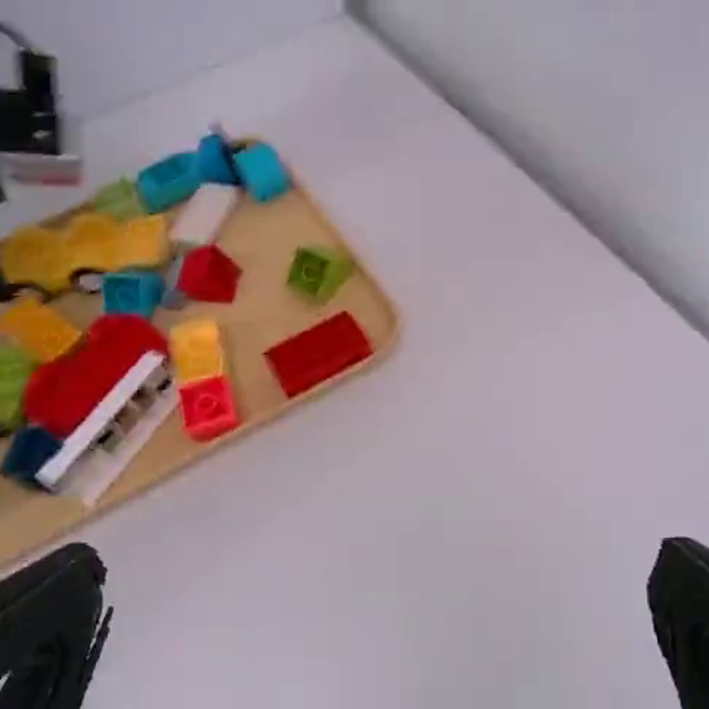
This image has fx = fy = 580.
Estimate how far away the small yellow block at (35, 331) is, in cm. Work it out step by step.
True size ~ 3.2 cm
Opposite edges: (22, 347), (52, 311)
Apparent size = sqrt((52 - 22)**2 + (347 - 311)**2) = 47 px
Depth = focal length * true size / apparent size = 580 * 3.2 / 47 = 39.5 cm
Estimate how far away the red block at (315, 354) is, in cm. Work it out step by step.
True size ~ 6.2 cm
Opposite edges: (277, 375), (360, 330)
Apparent size = sqrt((360 - 277)**2 + (375 - 330)**2) = 94 px
Depth = focal length * true size / apparent size = 580 * 6.2 / 94 = 38.3 cm
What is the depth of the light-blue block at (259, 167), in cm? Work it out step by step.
True size ~ 4.4 cm
Opposite edges: (249, 147), (274, 197)
Apparent size = sqrt((274 - 249)**2 + (197 - 147)**2) = 56 px
Depth = focal length * true size / apparent size = 580 * 4.4 / 56 = 45.6 cm
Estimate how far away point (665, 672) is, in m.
0.294
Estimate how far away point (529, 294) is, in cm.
42.2
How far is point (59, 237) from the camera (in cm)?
45.7
